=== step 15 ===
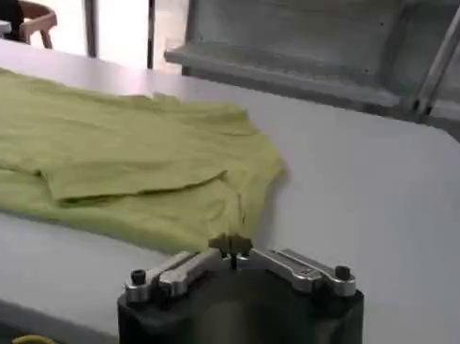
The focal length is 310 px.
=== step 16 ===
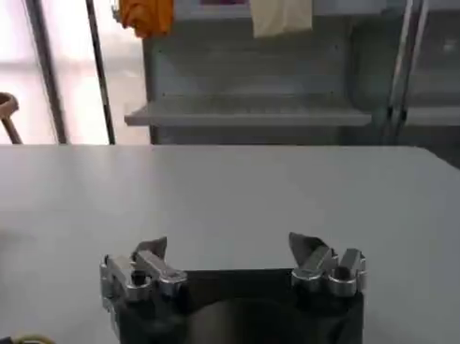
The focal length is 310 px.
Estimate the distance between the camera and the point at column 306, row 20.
about 1007 millimeters

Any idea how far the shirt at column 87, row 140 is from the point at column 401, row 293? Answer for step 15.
about 353 millimeters

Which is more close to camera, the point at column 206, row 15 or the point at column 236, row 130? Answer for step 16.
the point at column 206, row 15

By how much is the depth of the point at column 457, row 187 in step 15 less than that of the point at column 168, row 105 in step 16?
907 millimeters

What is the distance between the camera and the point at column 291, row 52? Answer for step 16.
about 1386 millimeters

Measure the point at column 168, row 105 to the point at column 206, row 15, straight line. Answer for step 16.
about 408 millimeters

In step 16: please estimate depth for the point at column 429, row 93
about 1389 millimeters

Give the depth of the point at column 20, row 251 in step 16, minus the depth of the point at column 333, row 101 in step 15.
-1206 millimeters

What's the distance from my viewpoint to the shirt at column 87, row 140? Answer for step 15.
about 365 millimeters

